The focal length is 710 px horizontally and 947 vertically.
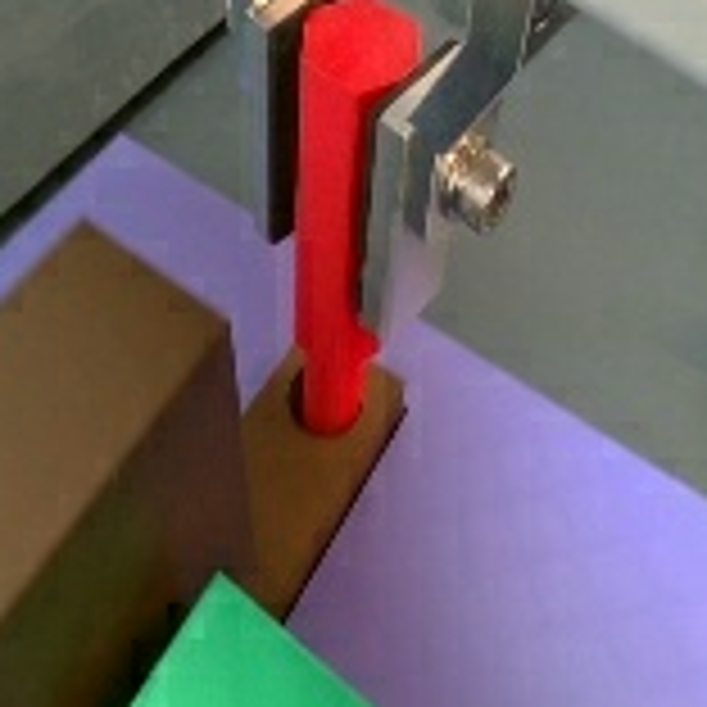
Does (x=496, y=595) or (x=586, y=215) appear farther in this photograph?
(x=586, y=215)

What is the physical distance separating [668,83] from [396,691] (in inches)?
11.93

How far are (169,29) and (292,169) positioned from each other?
0.805ft

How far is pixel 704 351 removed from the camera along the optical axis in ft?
0.911

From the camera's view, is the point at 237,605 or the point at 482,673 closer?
the point at 237,605

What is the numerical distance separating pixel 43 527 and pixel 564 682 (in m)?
0.117

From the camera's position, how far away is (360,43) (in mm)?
128

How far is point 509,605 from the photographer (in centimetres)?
16.4

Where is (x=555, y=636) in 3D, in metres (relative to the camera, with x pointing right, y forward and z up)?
(0.045, 0.160, -0.048)

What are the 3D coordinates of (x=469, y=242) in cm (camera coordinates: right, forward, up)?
(4.8, 30.6, 3.5)

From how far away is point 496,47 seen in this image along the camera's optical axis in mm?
105

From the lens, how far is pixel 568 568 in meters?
0.169

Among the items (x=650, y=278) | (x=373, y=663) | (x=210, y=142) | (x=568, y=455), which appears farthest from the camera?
(x=210, y=142)

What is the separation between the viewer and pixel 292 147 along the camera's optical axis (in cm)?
14.4

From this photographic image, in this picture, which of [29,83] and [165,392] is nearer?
[165,392]

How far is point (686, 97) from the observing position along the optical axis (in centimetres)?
36.2

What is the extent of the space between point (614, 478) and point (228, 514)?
0.107 meters

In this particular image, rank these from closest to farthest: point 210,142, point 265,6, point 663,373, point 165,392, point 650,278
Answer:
point 165,392
point 265,6
point 663,373
point 650,278
point 210,142

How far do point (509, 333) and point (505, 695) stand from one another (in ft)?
0.472

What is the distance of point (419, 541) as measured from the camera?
0.561 feet

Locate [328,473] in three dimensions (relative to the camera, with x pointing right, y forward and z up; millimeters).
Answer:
(-6, 170, -22)

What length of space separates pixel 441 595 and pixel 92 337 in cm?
9.9

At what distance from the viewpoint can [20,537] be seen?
8.0 centimetres
